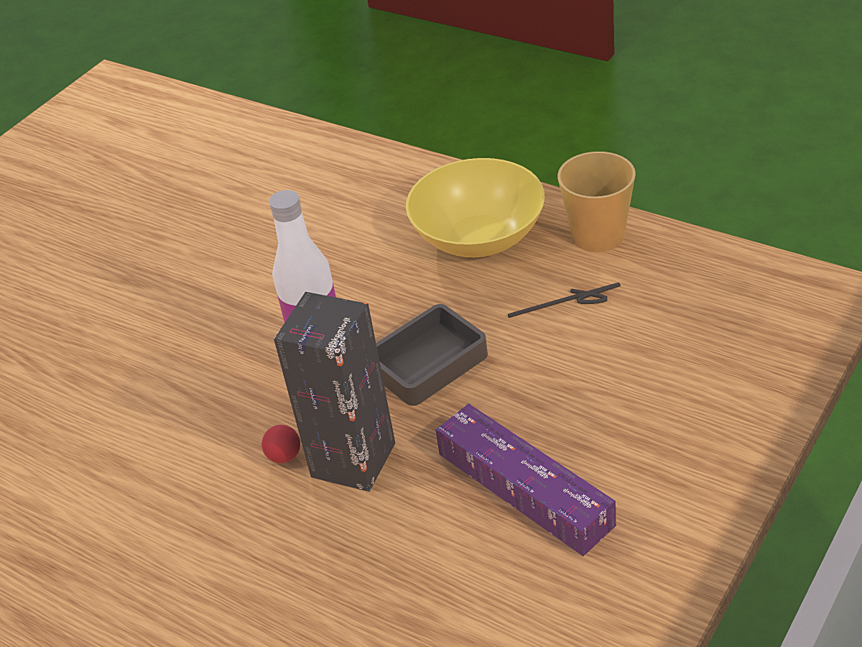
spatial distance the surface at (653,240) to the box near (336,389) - 51 cm
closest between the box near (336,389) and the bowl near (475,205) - the box
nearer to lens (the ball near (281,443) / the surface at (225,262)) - the ball near (281,443)
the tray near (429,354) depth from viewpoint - 142 cm
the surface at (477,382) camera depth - 139 cm
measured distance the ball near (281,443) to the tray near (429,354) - 21 cm
